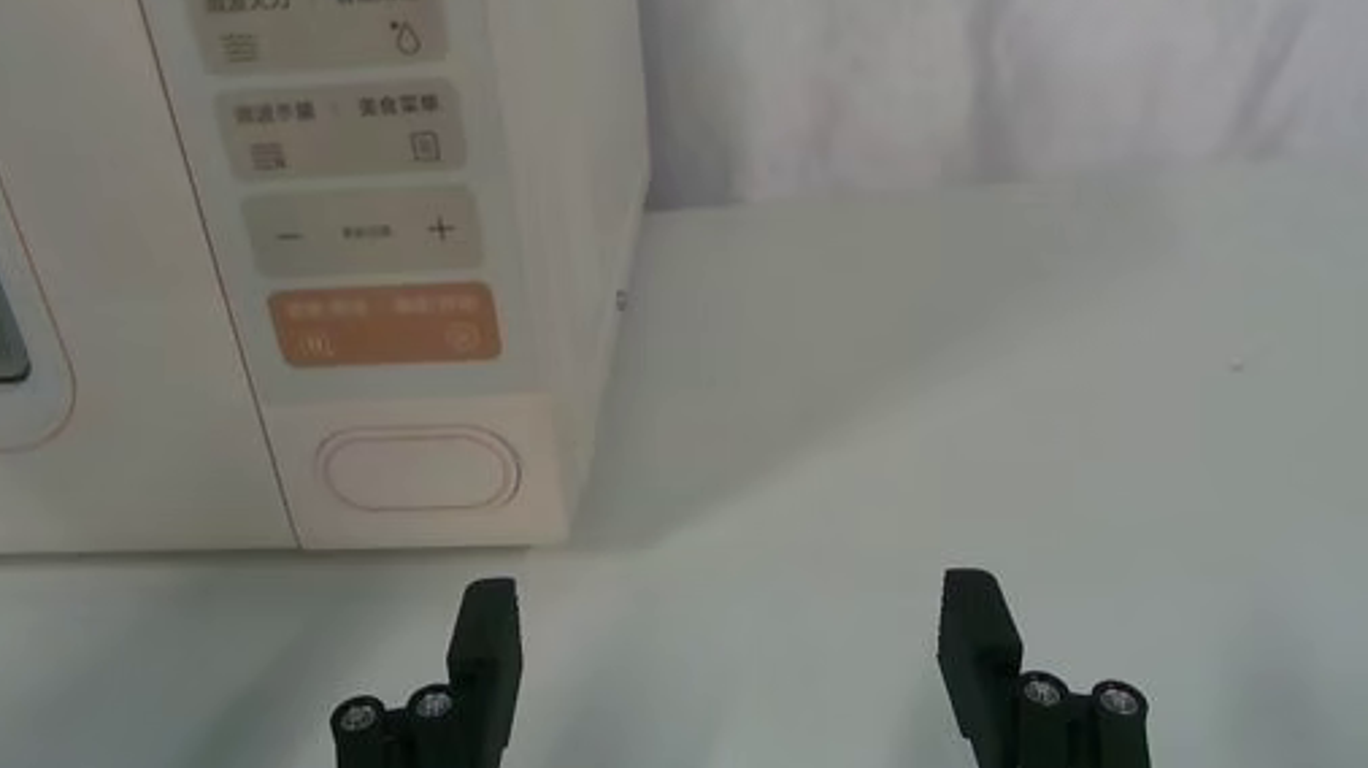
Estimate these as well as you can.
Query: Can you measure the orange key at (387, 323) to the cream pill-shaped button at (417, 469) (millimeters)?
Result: Looks like 46 millimeters.
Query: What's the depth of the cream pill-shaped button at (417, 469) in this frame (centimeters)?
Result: 29.2 centimeters.
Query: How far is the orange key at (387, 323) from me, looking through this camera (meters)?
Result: The depth is 0.271 meters.
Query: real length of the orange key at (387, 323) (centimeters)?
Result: Roughly 5.7 centimeters.
